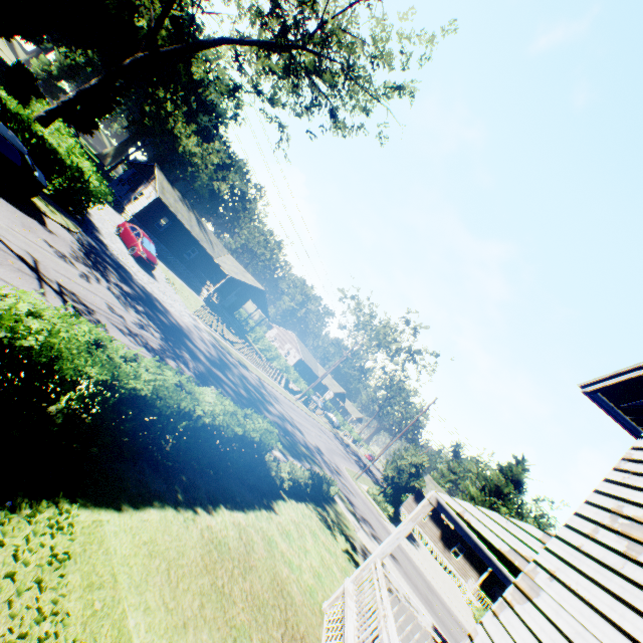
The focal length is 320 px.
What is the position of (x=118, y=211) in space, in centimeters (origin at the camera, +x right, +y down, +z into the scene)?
(-2223, -1202, 3512)

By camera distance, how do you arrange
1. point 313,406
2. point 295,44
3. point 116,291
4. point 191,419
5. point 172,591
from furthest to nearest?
point 313,406
point 295,44
point 116,291
point 191,419
point 172,591

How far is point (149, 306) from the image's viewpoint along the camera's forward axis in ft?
55.5

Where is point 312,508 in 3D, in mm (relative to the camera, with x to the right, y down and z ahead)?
(-388, 8515, 14609)

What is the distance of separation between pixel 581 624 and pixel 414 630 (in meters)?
14.2

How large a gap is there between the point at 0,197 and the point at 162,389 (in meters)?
11.4

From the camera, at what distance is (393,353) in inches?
2110

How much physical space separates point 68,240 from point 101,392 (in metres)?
12.4

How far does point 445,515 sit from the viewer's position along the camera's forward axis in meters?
9.27

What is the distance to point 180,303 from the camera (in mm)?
25188

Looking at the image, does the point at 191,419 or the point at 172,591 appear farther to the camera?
the point at 191,419

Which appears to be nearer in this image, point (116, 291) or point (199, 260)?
point (116, 291)

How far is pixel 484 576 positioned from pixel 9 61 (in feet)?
422

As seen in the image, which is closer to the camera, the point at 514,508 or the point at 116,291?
the point at 116,291

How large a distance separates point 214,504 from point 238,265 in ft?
135

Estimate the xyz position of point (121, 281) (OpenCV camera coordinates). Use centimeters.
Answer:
(-1001, -198, 1606)

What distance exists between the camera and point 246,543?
812cm

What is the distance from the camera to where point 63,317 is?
5.09m

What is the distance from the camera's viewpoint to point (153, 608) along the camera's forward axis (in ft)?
15.7

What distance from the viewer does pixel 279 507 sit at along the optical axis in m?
11.5

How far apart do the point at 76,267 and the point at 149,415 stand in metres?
9.60

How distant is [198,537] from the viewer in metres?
6.80

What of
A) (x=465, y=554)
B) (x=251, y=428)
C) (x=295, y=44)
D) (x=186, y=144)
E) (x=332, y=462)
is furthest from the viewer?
(x=186, y=144)
